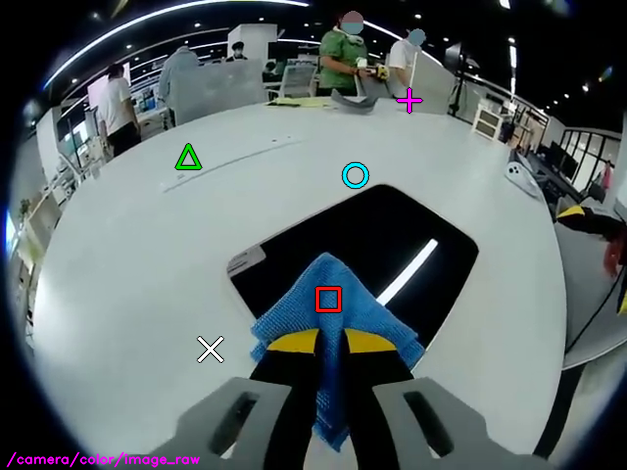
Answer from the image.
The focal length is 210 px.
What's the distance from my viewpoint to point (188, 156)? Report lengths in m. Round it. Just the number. 0.34
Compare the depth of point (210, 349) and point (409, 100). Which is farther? point (409, 100)
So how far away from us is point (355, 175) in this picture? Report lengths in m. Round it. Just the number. 0.29
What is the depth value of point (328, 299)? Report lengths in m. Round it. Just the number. 0.13
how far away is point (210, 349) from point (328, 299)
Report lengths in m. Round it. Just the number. 0.09
